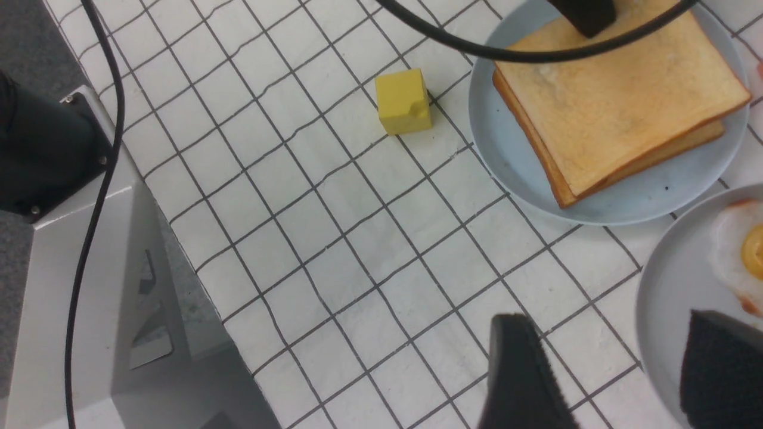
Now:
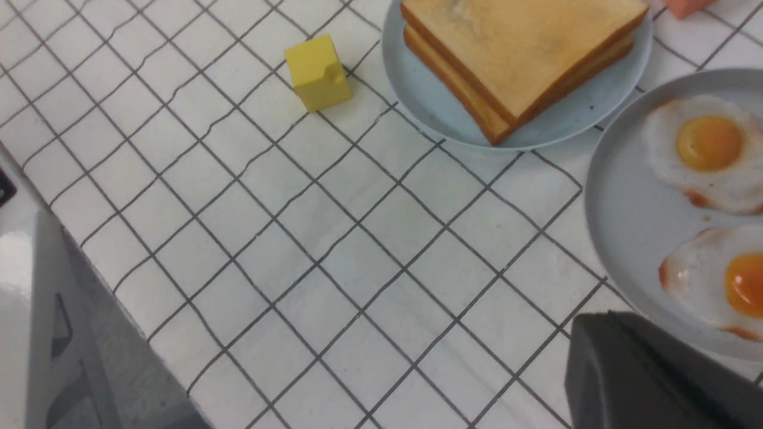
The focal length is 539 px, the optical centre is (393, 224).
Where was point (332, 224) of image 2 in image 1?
[396, 252]
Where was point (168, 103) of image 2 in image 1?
[258, 98]
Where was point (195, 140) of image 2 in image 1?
[280, 142]
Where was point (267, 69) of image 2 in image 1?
[355, 82]
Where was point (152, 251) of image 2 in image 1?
[233, 242]
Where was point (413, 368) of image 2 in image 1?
[449, 402]
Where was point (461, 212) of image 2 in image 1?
[517, 267]
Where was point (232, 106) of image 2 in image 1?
[318, 113]
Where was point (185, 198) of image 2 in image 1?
[266, 197]
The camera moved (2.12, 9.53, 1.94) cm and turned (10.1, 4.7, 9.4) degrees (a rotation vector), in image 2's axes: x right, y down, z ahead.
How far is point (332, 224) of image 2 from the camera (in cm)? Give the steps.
Same point in image 1: (396, 252)
Lens distortion: small
Corrected for the turn = (396, 252) rotated by (-10.1, -4.7, -9.4) degrees = (364, 352)
Disparity in y = 352 - 224 = 128 px
Pixels from centre = 352 - 224 = 128 px
Depth = (focal length × move down - pixels from centre × move ahead) / disparity = (539 × 9.53 - 128 × 1.94) / 128 = (5136.67 - 248.32) / 128 = 4888.35 / 128 = 38.2 cm
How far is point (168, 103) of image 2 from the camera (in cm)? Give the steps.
Same point in image 1: (258, 98)
Lens distortion: small
Corrected for the turn = (258, 98) rotated by (-10.1, -4.7, -9.4) degrees = (202, 220)
Disparity in y = 220 - 103 = 117 px
Pixels from centre = 220 - 224 = -4 px
Depth = (focal length × move down - pixels from centre × move ahead) / disparity = (539 × 9.53 - (-4) × 1.94) / 117 = (5136.67 - (-7.76)) / 117 = 5144.43 / 117 = 44.0 cm
